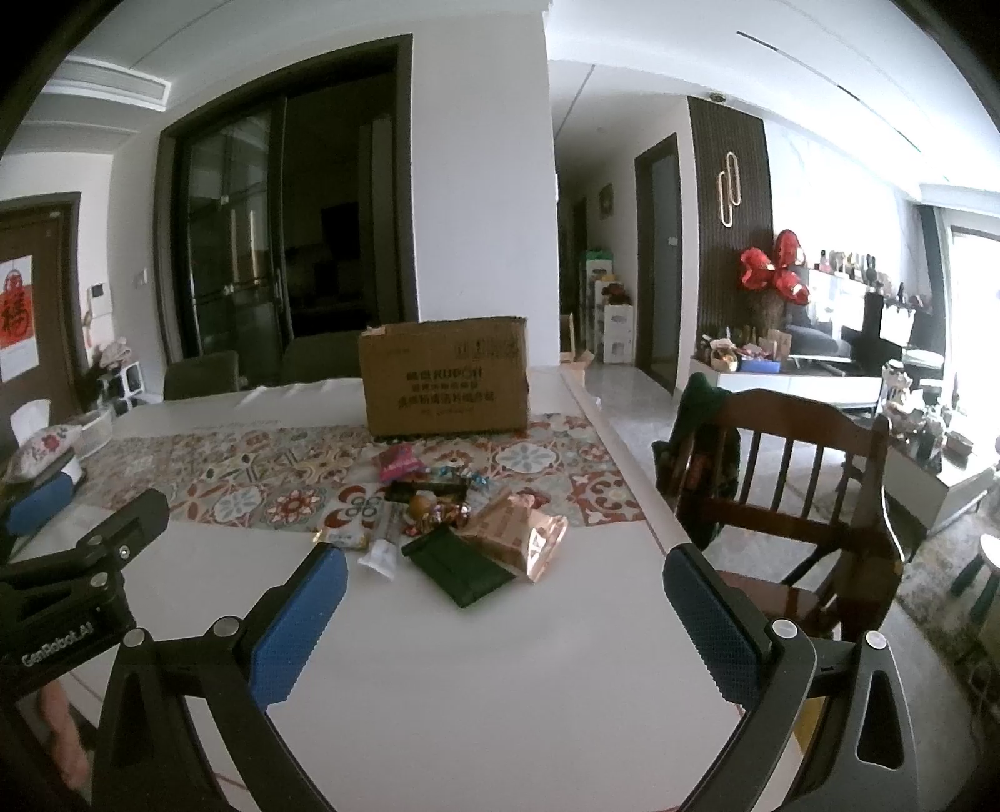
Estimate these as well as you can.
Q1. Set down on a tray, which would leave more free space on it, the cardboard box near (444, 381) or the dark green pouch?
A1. The dark green pouch.

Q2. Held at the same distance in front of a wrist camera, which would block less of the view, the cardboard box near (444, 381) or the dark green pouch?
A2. The dark green pouch.

